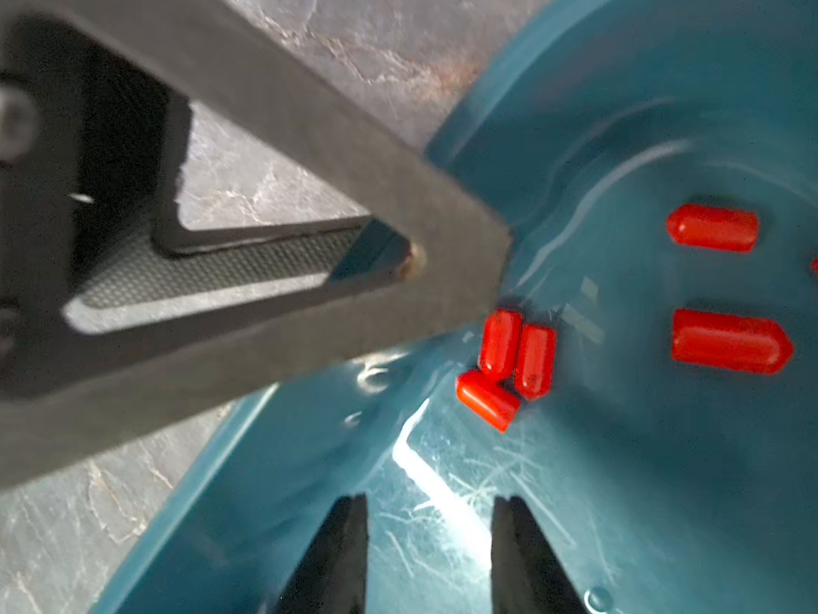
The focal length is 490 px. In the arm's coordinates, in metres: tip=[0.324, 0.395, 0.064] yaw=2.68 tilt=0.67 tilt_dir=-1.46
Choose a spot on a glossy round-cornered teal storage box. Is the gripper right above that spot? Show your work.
Glossy round-cornered teal storage box: at (741, 500)
Where the gripper would land: (489, 461)
Offset right in the picture: about 0.061 m
Offset up in the picture: about -0.001 m
Picture right, in the arm's axes = (cos(yaw), sin(yaw)) = (cos(2.68), sin(2.68)) = (-0.895, 0.445)
Picture up, in the arm's axes = (-sin(yaw), cos(yaw)) = (-0.445, -0.895)
Move = offset right * picture right + offset up * picture up = 0.061 * (-0.895, 0.445) + (-0.001) * (-0.445, -0.895) = (-0.054, 0.028) m
Target = tip + move = (0.324, 0.395) + (-0.054, 0.028) = (0.270, 0.423) m
Length of the move = sqrt((-0.054)^2 + 0.028^2) = 0.061 m
Lined up (within 0.02 m)? 0.061 >= 0.02, so no
